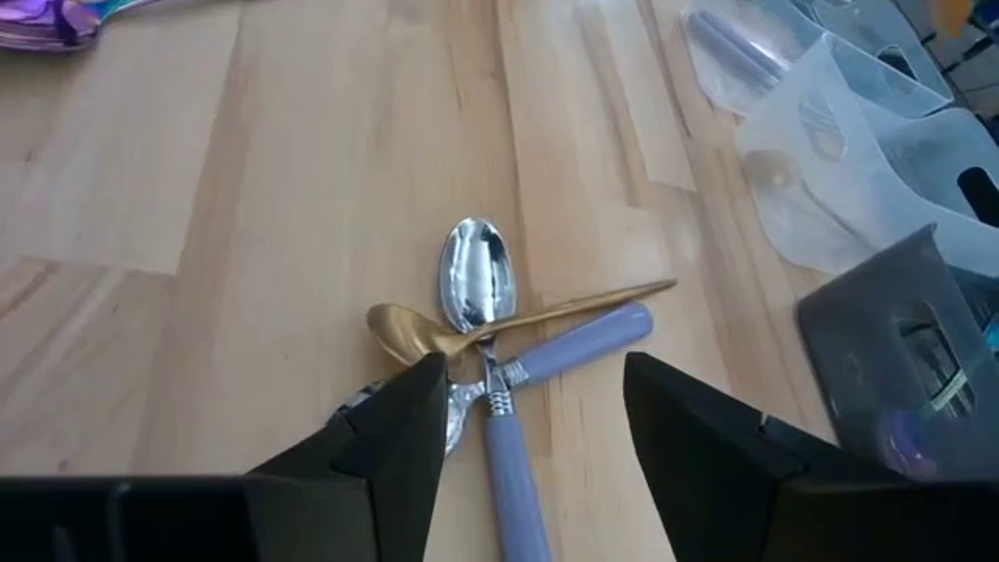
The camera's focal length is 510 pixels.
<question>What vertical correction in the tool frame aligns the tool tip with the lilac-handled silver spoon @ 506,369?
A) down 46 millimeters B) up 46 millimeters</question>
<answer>A)</answer>
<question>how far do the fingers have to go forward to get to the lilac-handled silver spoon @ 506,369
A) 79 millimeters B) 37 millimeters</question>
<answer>A)</answer>
